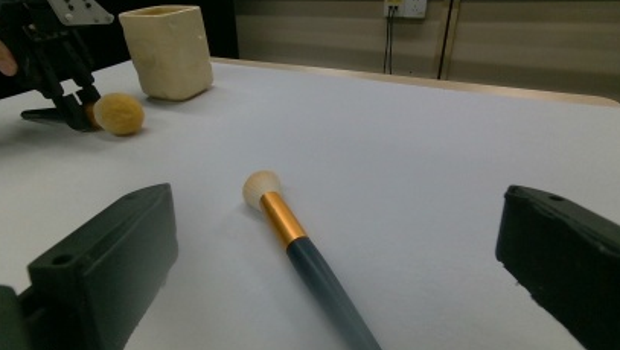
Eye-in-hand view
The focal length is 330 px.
depth to the cream square cup at pixel 169,50: 40 centimetres
viewer distance to the smaller brush at pixel 288,225: 20 centimetres
straight-line distance the smaller brush at pixel 288,225 to pixel 323,149: 13 centimetres
pixel 520,177 camera range: 26 centimetres
